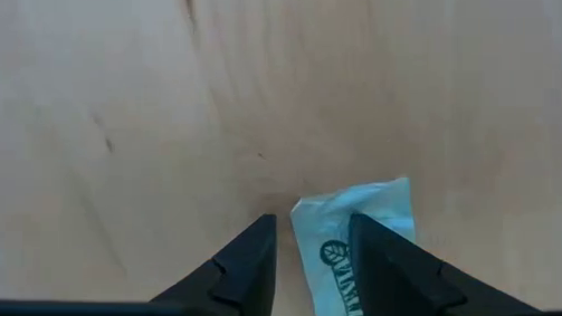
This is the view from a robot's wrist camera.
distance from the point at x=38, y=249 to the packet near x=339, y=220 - 0.093 meters
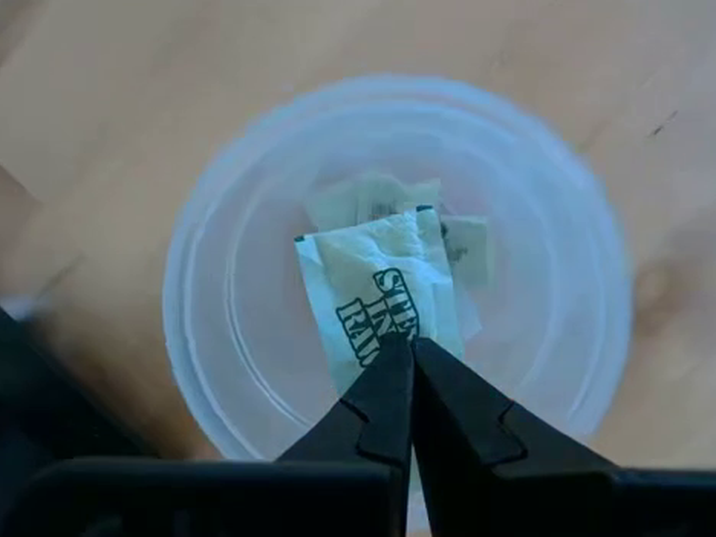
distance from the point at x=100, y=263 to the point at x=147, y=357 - 0.042 meters
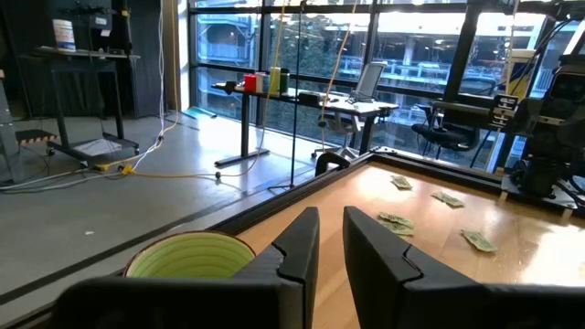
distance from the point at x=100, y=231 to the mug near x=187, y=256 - 1.848 meters
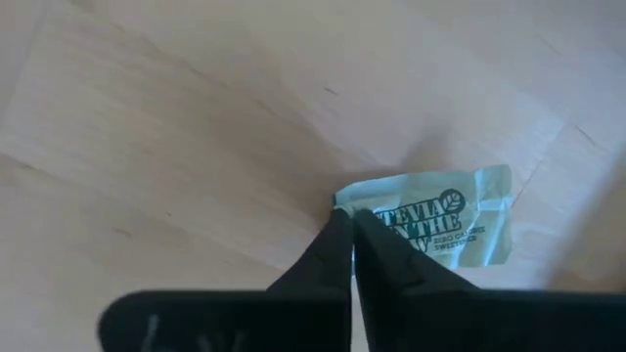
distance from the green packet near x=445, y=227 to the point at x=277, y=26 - 0.077 meters
